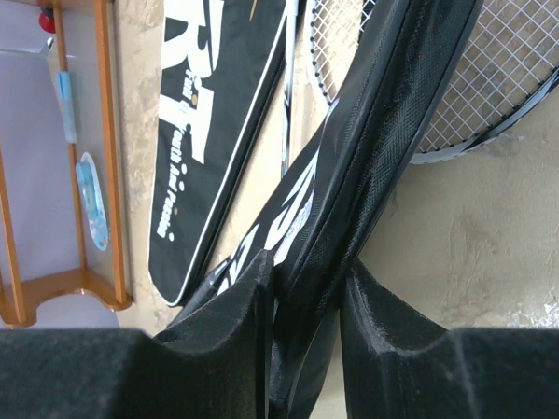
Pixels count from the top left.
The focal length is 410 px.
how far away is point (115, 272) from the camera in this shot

around 0.702 meters

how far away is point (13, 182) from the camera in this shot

around 0.763 meters

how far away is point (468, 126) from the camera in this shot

around 0.259 meters

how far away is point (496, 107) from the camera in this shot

around 0.244 meters

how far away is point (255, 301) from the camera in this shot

around 0.096 meters

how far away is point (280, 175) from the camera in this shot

around 0.399 meters

